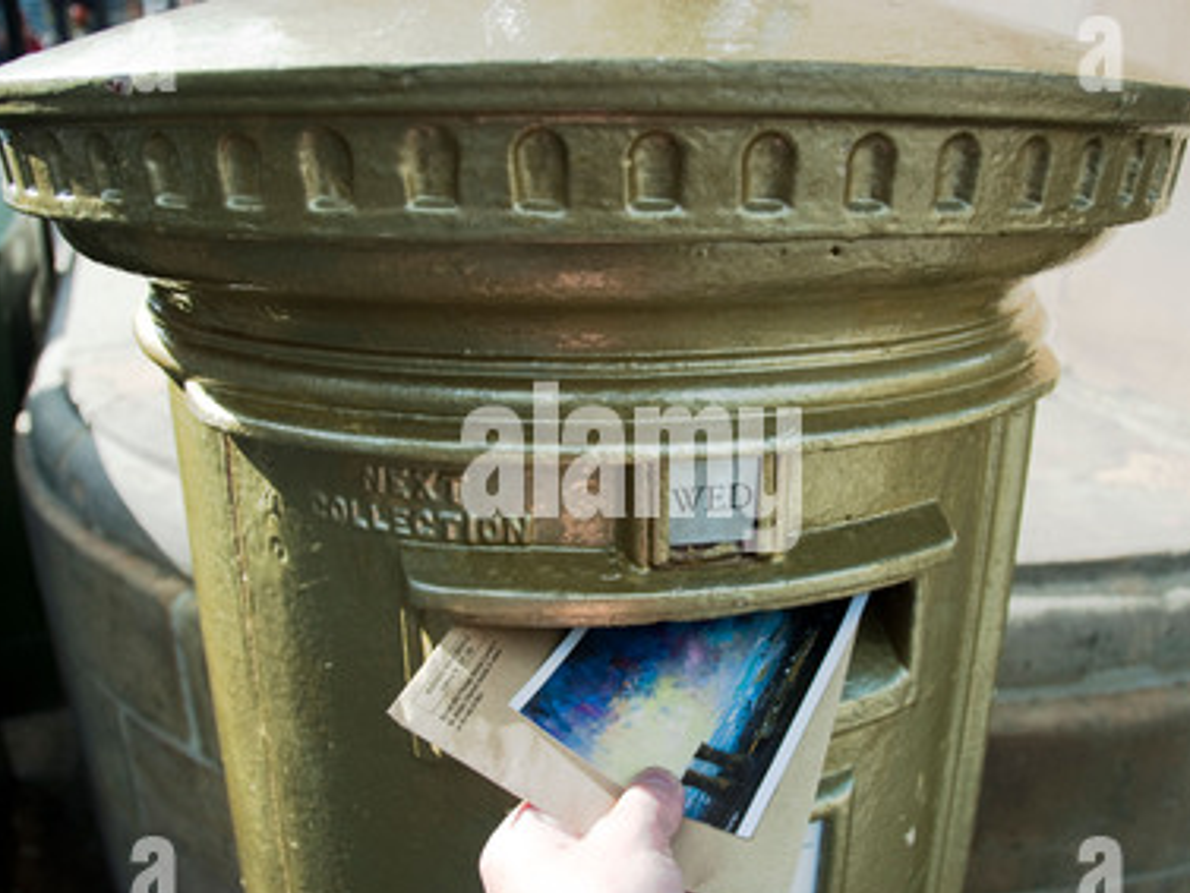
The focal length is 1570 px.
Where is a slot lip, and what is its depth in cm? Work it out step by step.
Pixel: (673, 585)
Edge pixels: (415, 597), (951, 553)
Size in pixels = √((951 - 415)² + (597 - 553)²) = 538 px
Real size ≈ 24.3 cm
Distance from the camera = focal length · real size / size in pixels = 1570 · 24.3 / 538 = 70.9 cm
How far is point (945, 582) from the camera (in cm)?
81.0
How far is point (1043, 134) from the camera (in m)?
0.65
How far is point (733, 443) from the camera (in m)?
0.69
